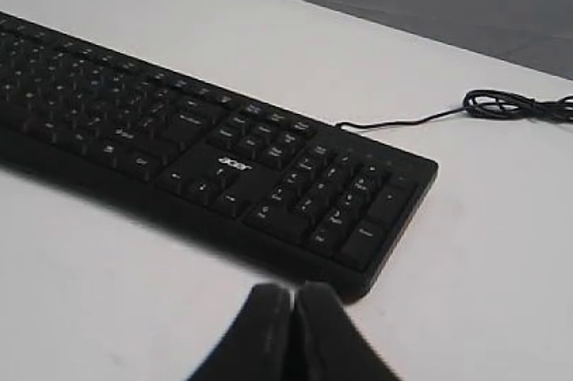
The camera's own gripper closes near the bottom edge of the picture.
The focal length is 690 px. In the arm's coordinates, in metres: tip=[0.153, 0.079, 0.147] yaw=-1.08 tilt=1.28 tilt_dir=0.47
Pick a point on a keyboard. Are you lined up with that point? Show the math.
Keyboard: pixel (303, 197)
Spot straight below the gripper: below the picture
Gap right in the picture ≈ 0.027 m
Gap up in the picture ≈ 0.242 m
Picture right, in the arm's axes = (cos(yaw), sin(yaw)) = (cos(-1.08), sin(-1.08)) = (0.471, -0.882)
Picture up, in the arm's axes = (-sin(yaw), cos(yaw)) = (0.882, 0.471)
Move = gap right × picture right + gap up × picture up = 0.027 × (0.471, -0.882) + 0.242 × (0.882, 0.471) = (0.226, 0.090) m
New position = tip + move = (0.153, 0.079) + (0.226, 0.090) = (0.379, 0.169) m
Length of the move = √(0.226² + 0.090²) = 0.243 m
Lined up (within 0.02 m)? 0.243 ≥ 0.02, so no
